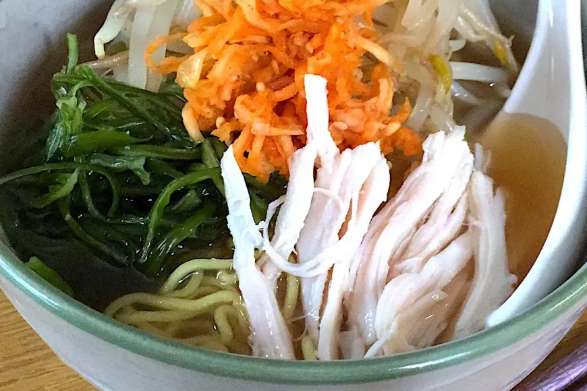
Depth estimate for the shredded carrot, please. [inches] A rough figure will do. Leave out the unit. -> 12
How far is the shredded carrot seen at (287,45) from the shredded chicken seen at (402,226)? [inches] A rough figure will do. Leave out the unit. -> 2
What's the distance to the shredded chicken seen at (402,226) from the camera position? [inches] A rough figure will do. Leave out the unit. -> 12
